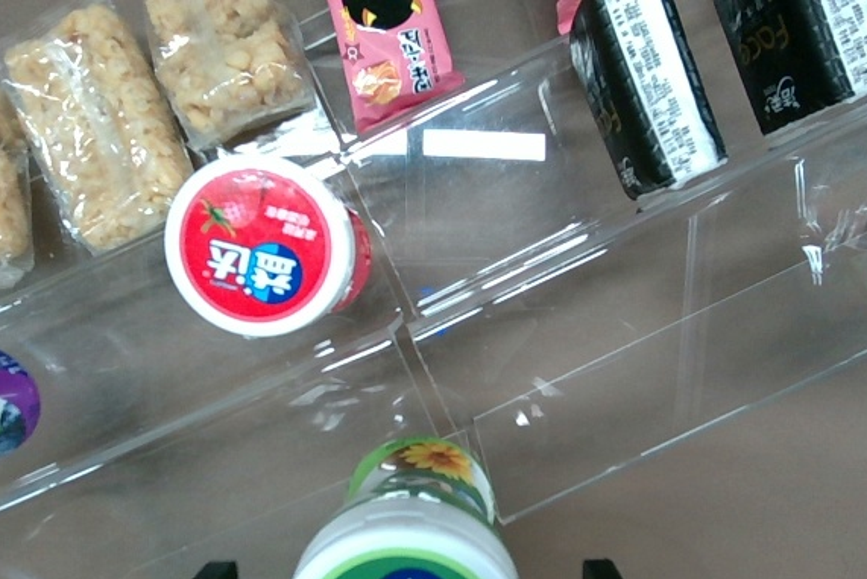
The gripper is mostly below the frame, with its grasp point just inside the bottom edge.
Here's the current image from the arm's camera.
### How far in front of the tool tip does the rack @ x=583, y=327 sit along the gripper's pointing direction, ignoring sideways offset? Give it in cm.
approx. 20.2 centimetres

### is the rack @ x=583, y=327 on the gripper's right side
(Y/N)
Y

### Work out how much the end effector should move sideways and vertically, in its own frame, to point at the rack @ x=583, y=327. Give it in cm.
8.6 centimetres right, 5.1 centimetres up

